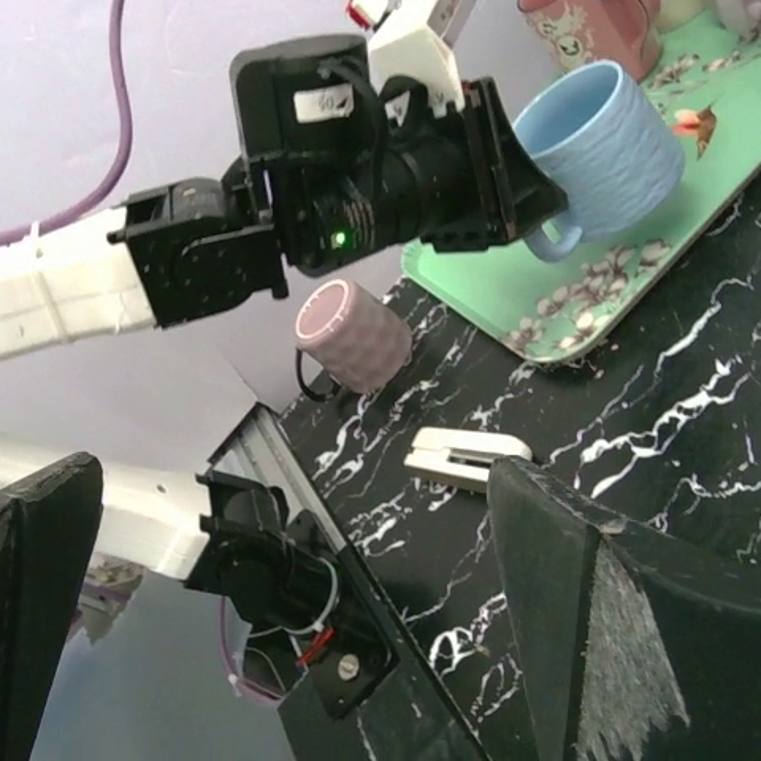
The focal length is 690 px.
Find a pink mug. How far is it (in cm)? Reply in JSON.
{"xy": [595, 30], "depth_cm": 59.9}
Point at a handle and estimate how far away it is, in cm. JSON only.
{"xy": [552, 252], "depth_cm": 49.8}
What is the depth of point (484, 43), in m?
0.733
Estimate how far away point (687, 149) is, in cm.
55.0
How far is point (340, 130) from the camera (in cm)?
35.6
